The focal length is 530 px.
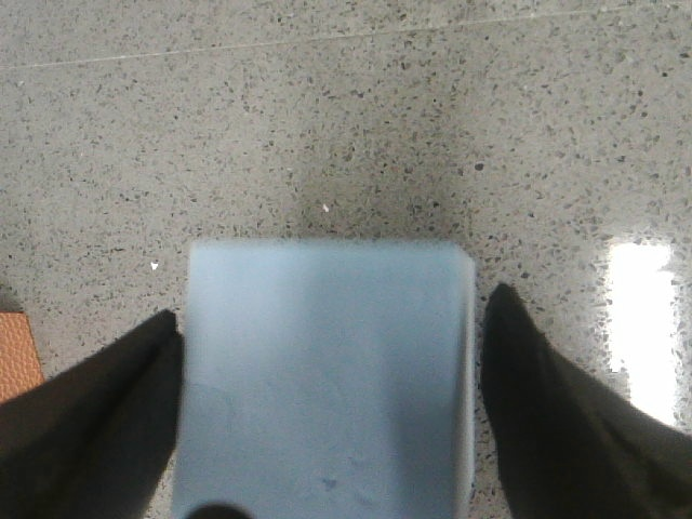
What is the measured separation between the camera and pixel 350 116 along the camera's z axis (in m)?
0.238

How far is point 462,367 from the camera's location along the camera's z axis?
0.330 feet

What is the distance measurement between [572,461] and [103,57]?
0.294 meters

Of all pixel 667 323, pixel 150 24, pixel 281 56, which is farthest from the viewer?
pixel 150 24

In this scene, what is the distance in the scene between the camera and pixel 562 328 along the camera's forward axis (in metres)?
0.200

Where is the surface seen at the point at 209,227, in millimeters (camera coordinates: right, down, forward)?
(-66, -4, 253)

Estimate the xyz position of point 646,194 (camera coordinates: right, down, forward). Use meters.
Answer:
(0.110, -0.015, 0.197)

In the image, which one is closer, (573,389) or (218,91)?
(573,389)

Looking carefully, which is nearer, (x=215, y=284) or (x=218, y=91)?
(x=215, y=284)

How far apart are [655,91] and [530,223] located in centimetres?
6.6

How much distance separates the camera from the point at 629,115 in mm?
202

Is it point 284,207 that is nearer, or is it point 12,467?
point 12,467

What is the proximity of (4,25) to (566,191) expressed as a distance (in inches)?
12.76

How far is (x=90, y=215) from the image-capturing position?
0.276 metres

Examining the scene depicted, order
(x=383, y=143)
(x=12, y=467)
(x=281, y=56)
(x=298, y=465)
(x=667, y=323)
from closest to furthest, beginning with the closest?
1. (x=12, y=467)
2. (x=298, y=465)
3. (x=667, y=323)
4. (x=383, y=143)
5. (x=281, y=56)

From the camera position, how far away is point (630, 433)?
0.072 metres

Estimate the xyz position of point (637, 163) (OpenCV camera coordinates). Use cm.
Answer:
(10.8, -2.7, 19.9)

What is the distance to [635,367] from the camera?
0.628 feet

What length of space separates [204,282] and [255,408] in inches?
1.12

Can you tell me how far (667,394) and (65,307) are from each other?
27.1cm

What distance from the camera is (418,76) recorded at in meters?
0.230

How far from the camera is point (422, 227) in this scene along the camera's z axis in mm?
221

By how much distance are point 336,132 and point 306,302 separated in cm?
14.5
